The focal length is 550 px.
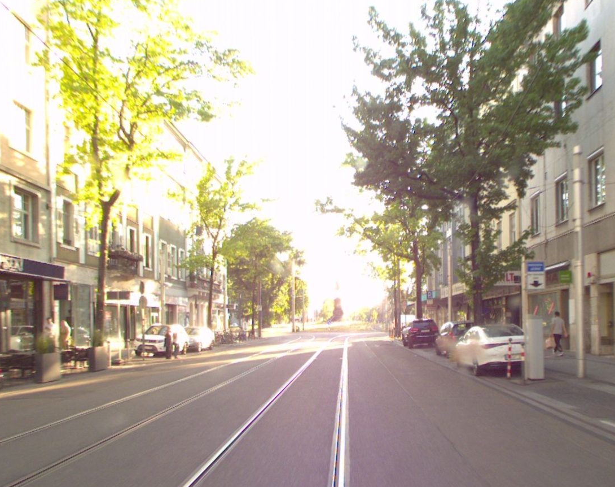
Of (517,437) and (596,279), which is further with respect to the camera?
(596,279)

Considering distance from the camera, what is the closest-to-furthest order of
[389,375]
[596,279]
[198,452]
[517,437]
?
[198,452] < [517,437] < [389,375] < [596,279]

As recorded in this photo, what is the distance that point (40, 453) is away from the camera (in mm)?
6529

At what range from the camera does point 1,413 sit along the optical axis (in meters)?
9.84

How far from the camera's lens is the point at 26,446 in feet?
22.8

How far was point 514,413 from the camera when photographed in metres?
8.77

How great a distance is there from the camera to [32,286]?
82.6 feet

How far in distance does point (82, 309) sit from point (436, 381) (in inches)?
845

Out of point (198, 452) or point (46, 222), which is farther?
point (46, 222)

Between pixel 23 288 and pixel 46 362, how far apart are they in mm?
11052

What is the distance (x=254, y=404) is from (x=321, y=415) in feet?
6.23

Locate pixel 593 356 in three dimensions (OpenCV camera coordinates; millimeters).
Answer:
(10457, 4055, 19088)

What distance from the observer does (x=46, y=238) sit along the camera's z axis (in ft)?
85.3

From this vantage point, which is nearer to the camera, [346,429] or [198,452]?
[198,452]

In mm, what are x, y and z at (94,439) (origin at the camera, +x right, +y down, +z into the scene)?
(-2902, 2647, 7322)

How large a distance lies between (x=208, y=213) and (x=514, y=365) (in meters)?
28.0

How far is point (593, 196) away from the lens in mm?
20617

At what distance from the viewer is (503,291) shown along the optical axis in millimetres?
31473

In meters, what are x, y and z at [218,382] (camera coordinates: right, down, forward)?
(-2.37, 3.69, 14.37)

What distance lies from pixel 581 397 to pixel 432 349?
18753mm

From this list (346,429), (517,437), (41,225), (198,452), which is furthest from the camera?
(41,225)

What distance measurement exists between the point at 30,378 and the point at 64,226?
42.9ft

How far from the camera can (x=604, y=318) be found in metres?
20.4
